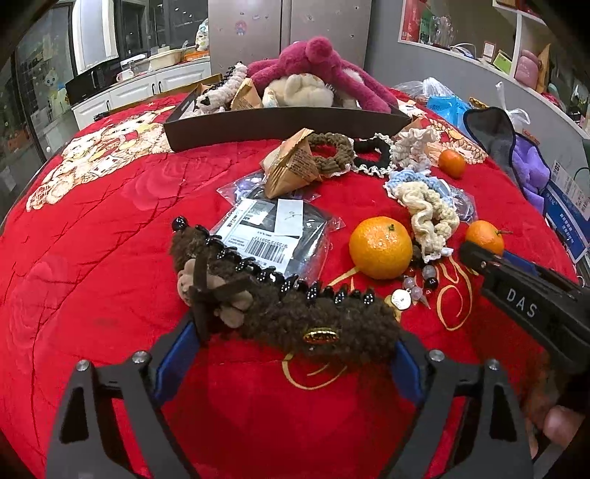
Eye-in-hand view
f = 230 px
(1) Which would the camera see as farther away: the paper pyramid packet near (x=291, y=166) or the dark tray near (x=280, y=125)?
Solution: The dark tray
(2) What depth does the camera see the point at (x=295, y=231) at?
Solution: 14.1 centimeters
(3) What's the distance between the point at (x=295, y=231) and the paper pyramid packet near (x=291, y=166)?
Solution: 4.8 centimeters
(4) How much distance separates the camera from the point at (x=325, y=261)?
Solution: 13.5 centimeters
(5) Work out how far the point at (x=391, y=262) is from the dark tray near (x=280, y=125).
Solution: 19.7 centimeters
